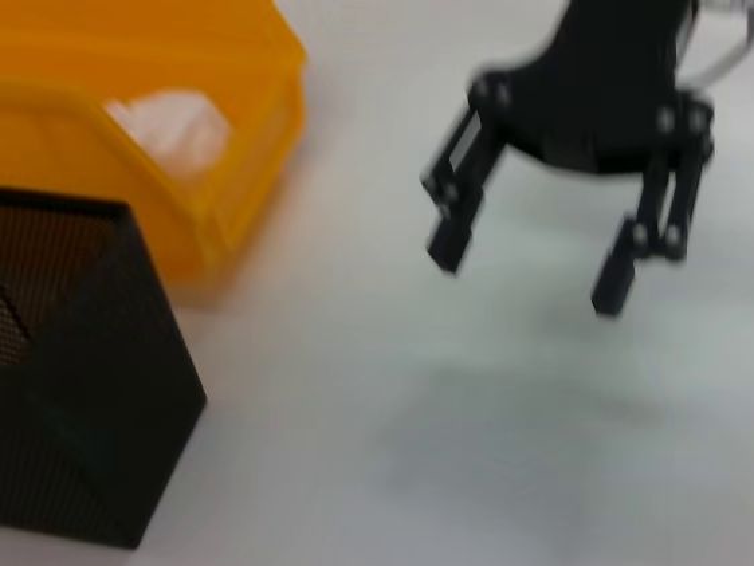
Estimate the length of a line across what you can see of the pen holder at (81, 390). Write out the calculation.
Physical size ≈ 12.4 cm
Edges: (103, 200), (103, 543)
Size in pixels = 543 − 200 = 343 px
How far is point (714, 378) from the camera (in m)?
0.350
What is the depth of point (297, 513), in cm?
31.2
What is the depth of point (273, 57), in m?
0.423
